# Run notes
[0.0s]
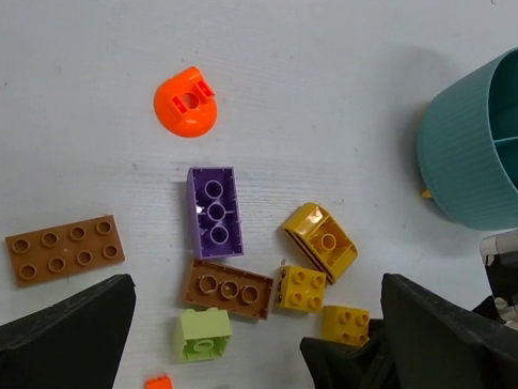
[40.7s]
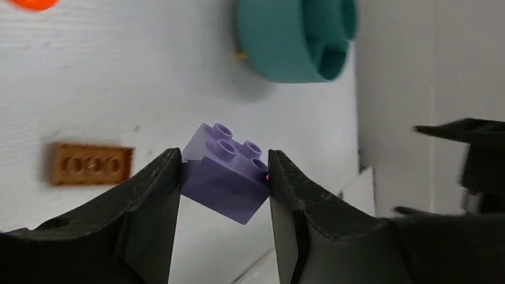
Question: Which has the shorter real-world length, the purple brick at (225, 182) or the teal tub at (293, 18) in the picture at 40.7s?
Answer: The purple brick

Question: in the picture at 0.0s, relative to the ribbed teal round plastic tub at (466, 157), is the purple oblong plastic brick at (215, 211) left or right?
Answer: Left

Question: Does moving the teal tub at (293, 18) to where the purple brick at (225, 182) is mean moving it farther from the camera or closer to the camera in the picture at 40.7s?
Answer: Closer

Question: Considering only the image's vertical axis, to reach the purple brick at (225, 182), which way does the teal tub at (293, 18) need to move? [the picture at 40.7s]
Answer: Down

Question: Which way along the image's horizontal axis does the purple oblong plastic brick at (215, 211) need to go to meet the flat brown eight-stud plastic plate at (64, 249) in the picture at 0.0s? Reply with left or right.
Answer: Left

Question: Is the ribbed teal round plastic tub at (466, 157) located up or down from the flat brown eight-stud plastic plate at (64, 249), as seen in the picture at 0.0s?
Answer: Up

